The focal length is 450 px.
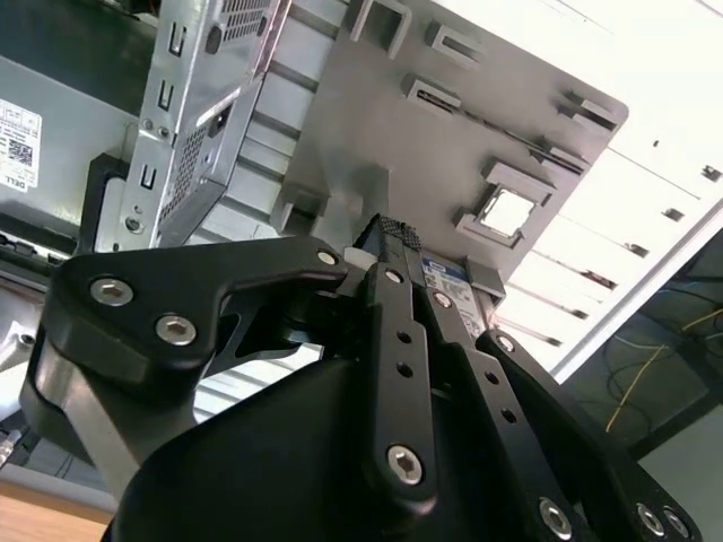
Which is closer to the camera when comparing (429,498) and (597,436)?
(429,498)

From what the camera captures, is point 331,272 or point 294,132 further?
point 294,132

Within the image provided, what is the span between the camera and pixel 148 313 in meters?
0.074

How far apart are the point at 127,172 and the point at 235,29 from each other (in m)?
0.081

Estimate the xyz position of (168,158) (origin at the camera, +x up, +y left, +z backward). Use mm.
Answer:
(46, 81, -190)

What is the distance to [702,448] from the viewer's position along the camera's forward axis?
5.175ft

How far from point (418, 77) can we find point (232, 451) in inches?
11.72

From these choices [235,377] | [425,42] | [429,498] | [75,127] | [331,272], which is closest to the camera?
[429,498]

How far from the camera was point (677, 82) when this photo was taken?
322 mm

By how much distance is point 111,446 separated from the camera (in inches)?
2.64

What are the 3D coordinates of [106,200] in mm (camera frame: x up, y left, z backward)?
(31, 115, -203)

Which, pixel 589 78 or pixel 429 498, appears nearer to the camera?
pixel 429 498

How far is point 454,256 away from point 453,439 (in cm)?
31.9

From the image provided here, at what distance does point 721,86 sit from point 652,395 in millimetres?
1644

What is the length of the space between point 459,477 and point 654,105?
0.361 meters

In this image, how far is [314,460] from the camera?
6.9 centimetres

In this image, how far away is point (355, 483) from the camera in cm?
6.5

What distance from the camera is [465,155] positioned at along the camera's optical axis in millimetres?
348

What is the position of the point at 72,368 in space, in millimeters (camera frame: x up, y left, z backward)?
(-17, 47, -73)

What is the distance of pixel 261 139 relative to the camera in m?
0.357

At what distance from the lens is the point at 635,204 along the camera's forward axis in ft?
1.224

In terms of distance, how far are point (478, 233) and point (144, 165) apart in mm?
265

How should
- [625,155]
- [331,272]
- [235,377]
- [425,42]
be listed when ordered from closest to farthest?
[331,272] → [425,42] → [625,155] → [235,377]
